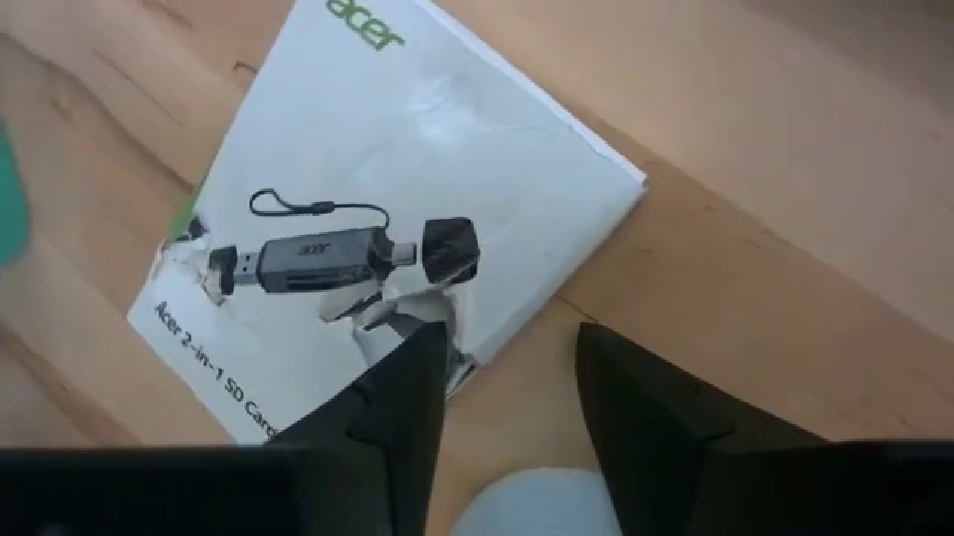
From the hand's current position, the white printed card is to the left.
